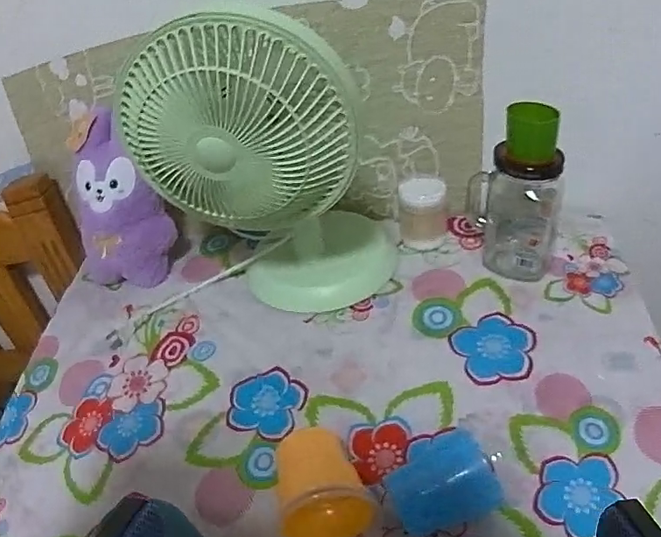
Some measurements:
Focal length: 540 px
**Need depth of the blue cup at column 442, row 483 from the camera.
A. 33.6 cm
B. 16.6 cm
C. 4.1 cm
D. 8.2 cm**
A.

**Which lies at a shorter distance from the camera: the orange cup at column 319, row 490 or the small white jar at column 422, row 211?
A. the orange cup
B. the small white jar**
A.

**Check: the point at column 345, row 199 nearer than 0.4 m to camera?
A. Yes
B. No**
B.

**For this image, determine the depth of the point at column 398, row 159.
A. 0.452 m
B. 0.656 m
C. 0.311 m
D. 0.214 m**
B.

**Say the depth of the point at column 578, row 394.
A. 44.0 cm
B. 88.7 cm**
A.

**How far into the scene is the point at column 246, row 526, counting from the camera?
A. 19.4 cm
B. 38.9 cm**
B.

